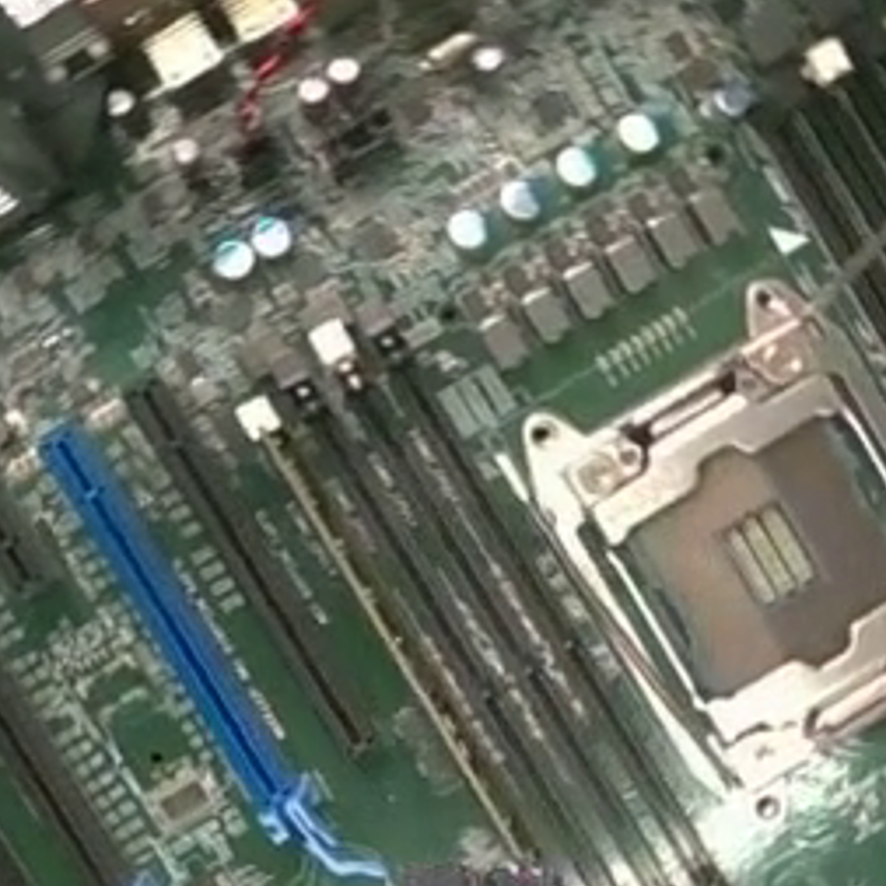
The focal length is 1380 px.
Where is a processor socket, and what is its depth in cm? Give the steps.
Pixel: (761, 527)
Edge pixels: (675, 385), (869, 722)
Span in the image = sqrt((869 - 675)**2 + (722 - 385)**2) = 389 px
Physical span ~ 8.3 cm
Depth = focal length * physical span / span in the image = 1380 * 8.3 / 389 = 29.4 cm
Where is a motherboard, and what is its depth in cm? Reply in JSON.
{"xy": [558, 421], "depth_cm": 29.4}
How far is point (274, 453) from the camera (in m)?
0.288
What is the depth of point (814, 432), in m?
0.295
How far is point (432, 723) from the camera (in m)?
0.297
